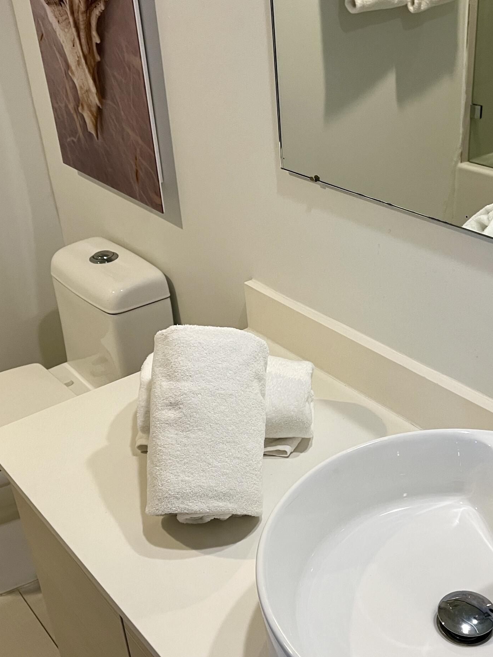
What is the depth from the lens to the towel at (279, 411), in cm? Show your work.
Opposite edges: (137, 403), (312, 408)
Physical size across the view ≈ 29.1 cm
Apparent size = √((312 - 137)² + (408 - 403)²) = 175 px
Focal length ≈ 800 px
Depth = focal length · physical size / apparent size = 800 · 29.1 / 175 = 133.0 cm
